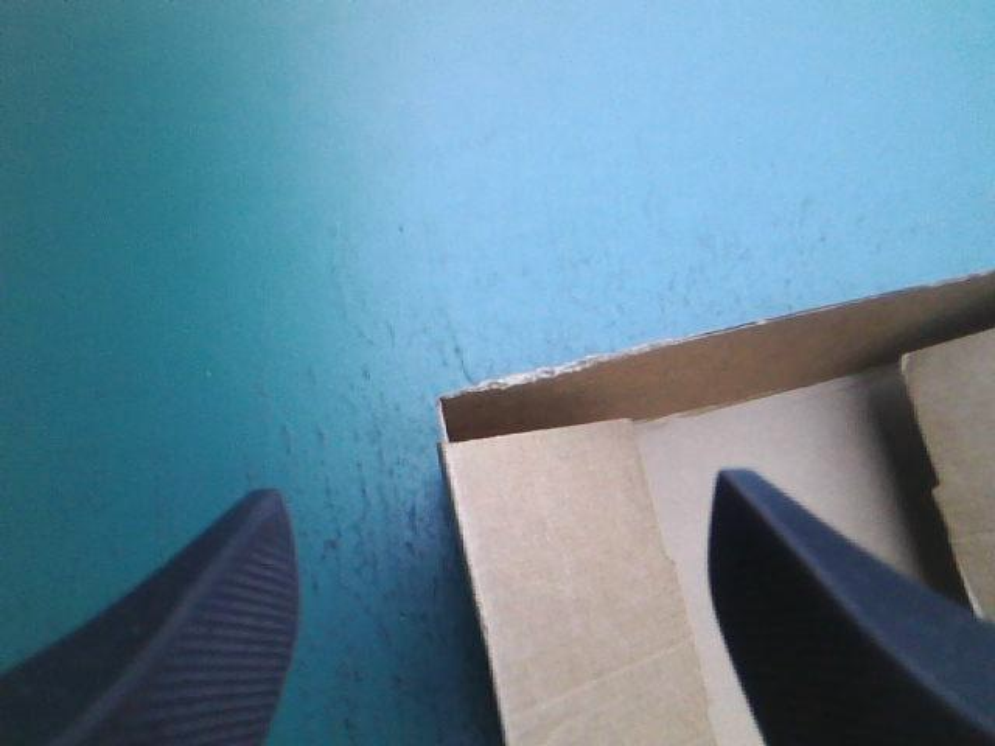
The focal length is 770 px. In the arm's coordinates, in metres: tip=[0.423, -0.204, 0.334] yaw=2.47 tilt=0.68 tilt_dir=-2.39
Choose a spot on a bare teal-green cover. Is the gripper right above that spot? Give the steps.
Bare teal-green cover: at (232, 232)
Going straight down, the gripper lands at: (438, 568)
Gap right in the picture ≈ -0.106 m
Gap up in the picture ≈ 0.172 m
Picture right, in the arm's axes = (cos(yaw), sin(yaw)) = (cos(2.47), sin(2.47)) = (-0.783, 0.622)
Picture up, in the arm's axes = (-sin(yaw), cos(yaw)) = (-0.622, -0.783)
Move = gap right × picture right + gap up × picture up = -0.106 × (-0.783, 0.622) + 0.172 × (-0.622, -0.783) = (-0.024, -0.201) m
Goal = tip + move = (0.423, -0.204) + (-0.024, -0.201) = (0.399, -0.405) m
Distance to move = √((-0.024)² + (-0.201)²) = 0.202 m
Lined up (within 0.02 m)? 0.202 ≥ 0.02, so no
